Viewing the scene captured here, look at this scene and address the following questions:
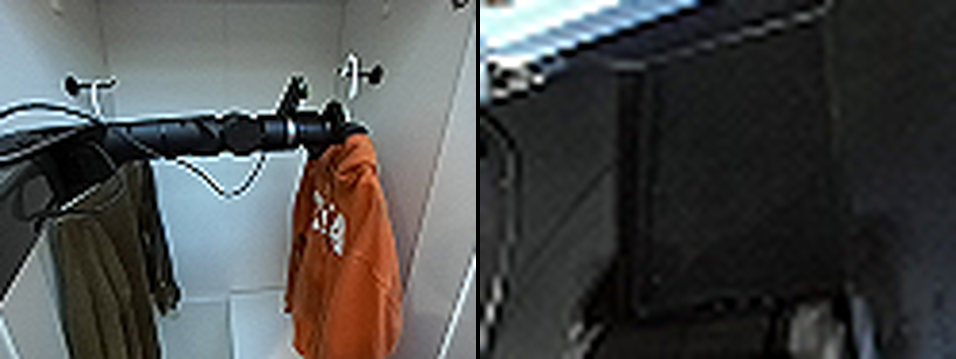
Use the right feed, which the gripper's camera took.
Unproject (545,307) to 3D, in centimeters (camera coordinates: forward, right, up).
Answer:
(50.7, -14.8, -10.9)

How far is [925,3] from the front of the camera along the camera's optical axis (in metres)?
0.448

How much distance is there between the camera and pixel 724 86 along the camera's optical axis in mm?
547

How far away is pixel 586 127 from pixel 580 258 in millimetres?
121

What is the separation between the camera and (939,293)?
386 mm

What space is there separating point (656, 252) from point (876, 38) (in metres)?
0.244

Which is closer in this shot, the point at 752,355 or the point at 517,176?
the point at 752,355

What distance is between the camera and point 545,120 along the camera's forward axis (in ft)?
1.868

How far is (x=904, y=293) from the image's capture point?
394 millimetres

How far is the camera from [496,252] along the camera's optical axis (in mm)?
547

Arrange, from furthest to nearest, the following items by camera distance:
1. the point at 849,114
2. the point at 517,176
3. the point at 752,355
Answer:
the point at 517,176
the point at 849,114
the point at 752,355

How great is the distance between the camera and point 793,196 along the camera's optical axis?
0.480 m

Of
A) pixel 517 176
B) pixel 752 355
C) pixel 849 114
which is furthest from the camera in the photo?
pixel 517 176

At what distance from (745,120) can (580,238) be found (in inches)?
6.88

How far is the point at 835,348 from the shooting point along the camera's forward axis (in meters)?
0.336

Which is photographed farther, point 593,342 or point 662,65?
point 662,65

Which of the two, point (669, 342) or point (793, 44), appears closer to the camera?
point (669, 342)

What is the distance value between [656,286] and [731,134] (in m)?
0.145

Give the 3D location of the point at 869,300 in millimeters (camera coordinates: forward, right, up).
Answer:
(400, 101, -81)

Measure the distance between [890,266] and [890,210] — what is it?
0.038 metres

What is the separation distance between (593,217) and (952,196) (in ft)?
0.937

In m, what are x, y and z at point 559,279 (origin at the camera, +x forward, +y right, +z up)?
(0.510, -0.136, -0.086)

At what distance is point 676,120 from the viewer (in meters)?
0.555
